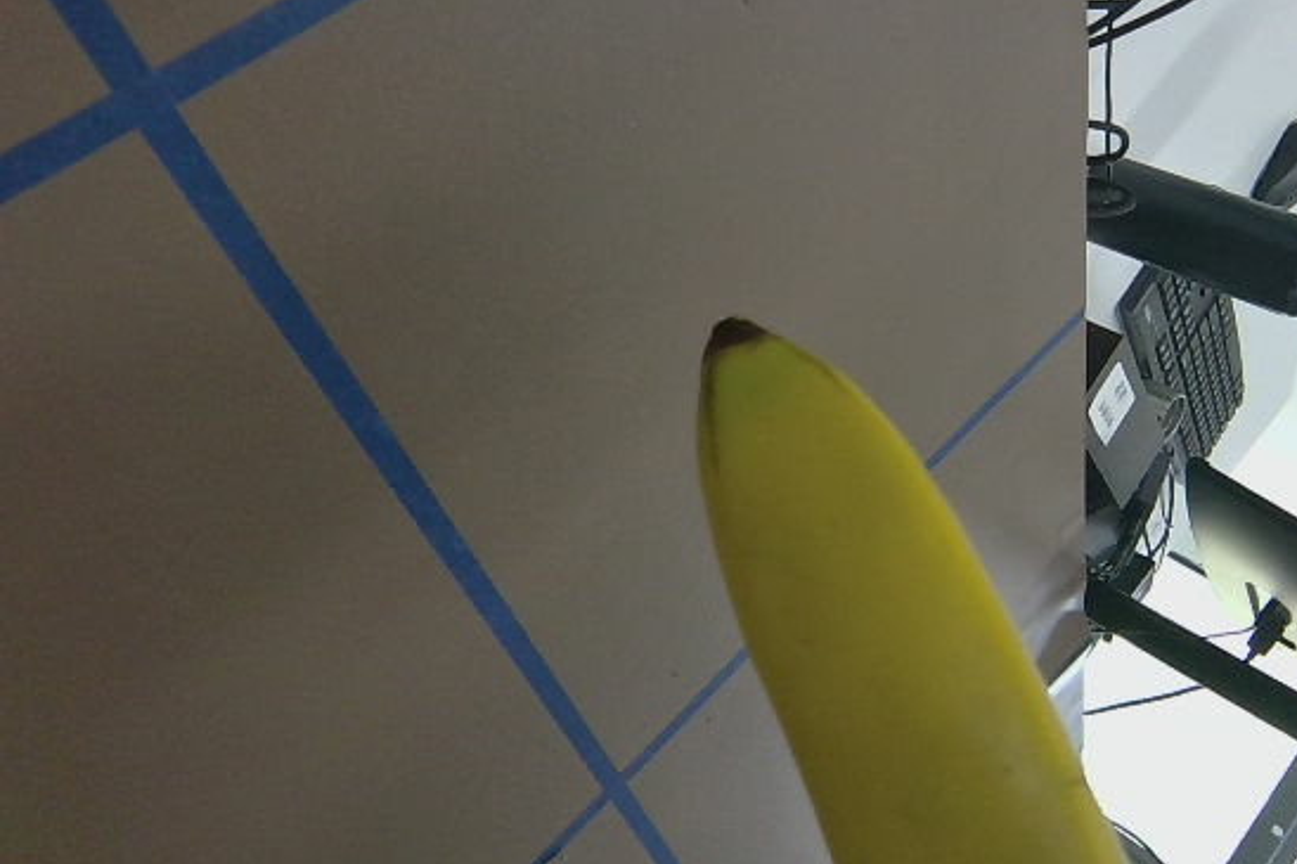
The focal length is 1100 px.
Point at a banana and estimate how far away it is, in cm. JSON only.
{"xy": [933, 753], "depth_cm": 14.0}
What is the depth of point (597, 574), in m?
0.455
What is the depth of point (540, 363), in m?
0.386
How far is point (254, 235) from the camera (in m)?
0.295
